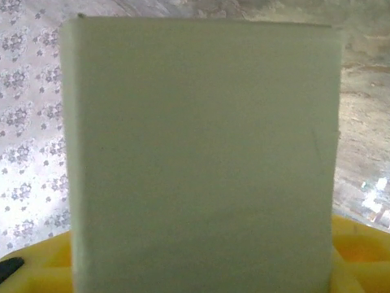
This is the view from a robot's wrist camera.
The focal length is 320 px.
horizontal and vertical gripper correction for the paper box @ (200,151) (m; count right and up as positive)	(-0.004, 0.043)
